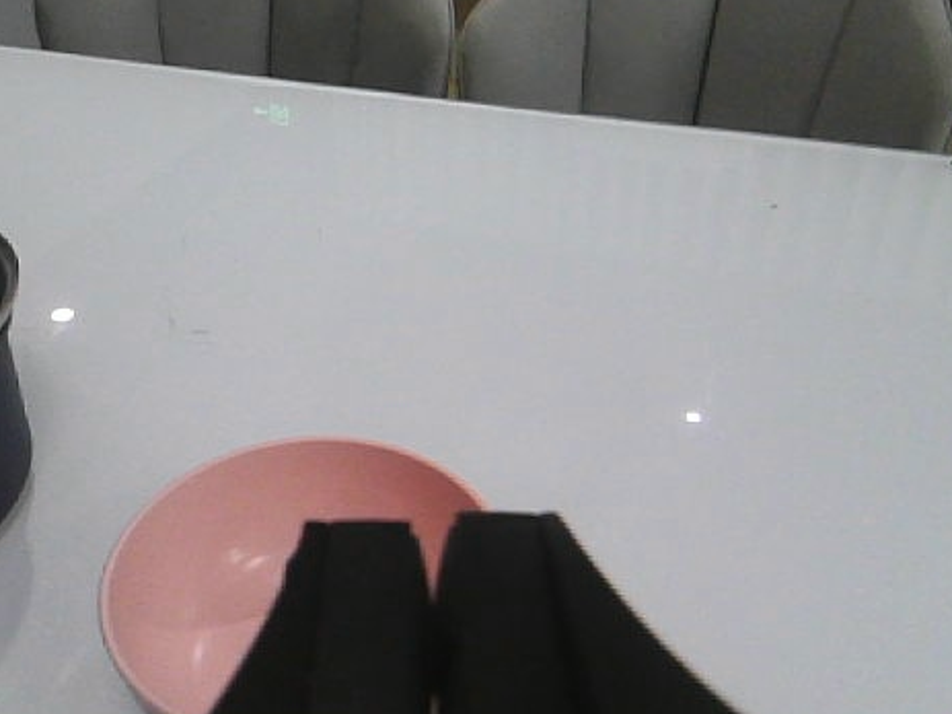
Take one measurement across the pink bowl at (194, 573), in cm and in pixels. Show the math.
Actual size ≈ 13.1 cm
Edge pixels: (110, 652), (420, 457)
Apparent size = √((420 - 110)² + (652 - 457)²) = 366 px
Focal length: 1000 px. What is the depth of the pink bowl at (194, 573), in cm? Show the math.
Depth = focal length · actual size / apparent size = 1000 · 13.1 / 366 = 35.8 cm
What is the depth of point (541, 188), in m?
0.72
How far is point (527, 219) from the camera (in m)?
0.68
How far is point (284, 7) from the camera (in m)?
1.13
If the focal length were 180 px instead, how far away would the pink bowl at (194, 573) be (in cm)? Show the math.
Depth = focal length · actual size / apparent size = 180 · 13.1 / 366 = 6.4 cm
